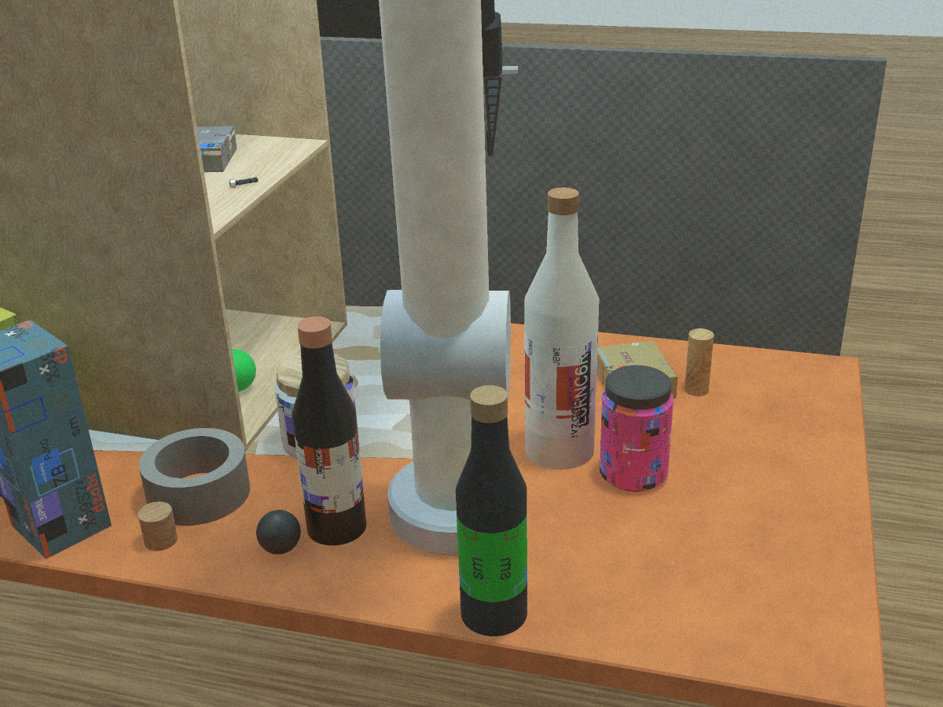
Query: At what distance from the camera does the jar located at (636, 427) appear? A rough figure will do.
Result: 109 centimetres
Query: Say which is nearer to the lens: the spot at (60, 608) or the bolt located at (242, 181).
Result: the bolt located at (242, 181)
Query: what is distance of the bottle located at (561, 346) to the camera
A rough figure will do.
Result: 110 centimetres
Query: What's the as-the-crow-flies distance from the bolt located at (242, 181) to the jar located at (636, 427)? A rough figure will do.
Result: 51 centimetres
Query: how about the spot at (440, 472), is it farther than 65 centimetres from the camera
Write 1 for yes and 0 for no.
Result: 1
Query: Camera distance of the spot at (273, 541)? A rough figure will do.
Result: 104 centimetres
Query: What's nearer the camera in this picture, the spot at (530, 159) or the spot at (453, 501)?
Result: the spot at (453, 501)
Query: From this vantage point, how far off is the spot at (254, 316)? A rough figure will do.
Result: 149 centimetres
